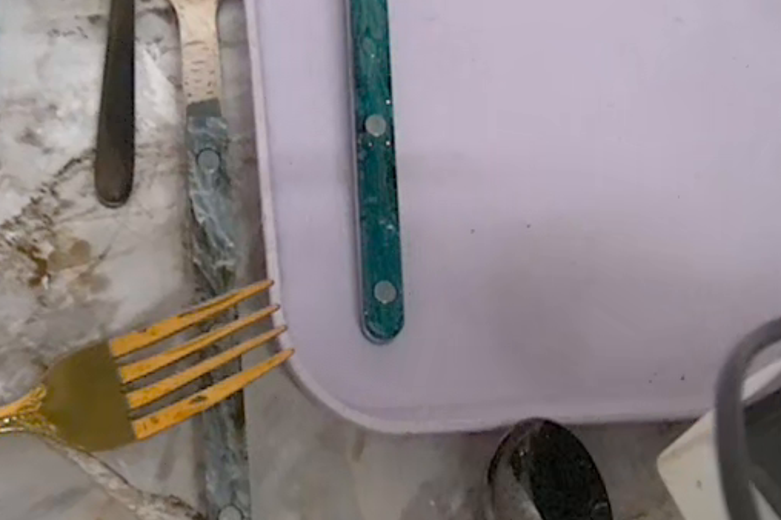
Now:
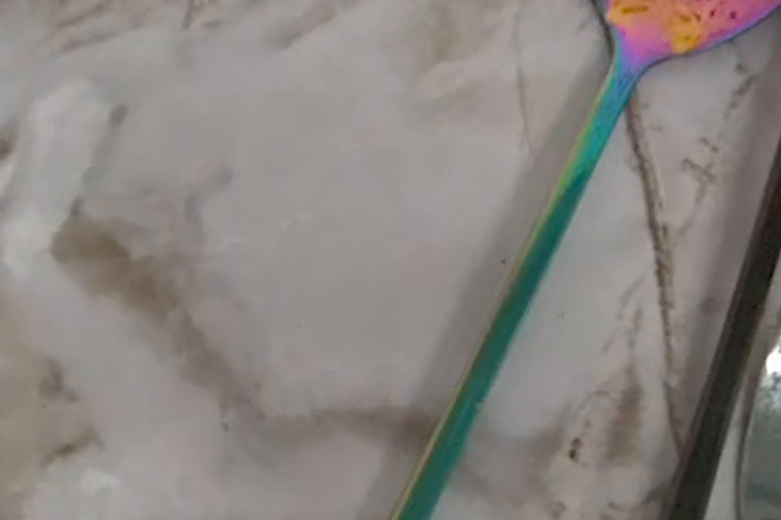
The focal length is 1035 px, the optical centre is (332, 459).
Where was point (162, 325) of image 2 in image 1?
out of view
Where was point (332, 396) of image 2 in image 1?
out of view
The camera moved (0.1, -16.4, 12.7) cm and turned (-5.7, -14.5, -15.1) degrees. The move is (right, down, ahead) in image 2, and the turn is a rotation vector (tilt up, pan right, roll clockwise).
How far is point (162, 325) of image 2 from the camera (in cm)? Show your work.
Match in image 1: out of view, so can't triangulate
Depth ≈ 15.9 cm
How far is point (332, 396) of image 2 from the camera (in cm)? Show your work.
Match in image 1: out of view, so can't triangulate
Depth ≈ 15.8 cm
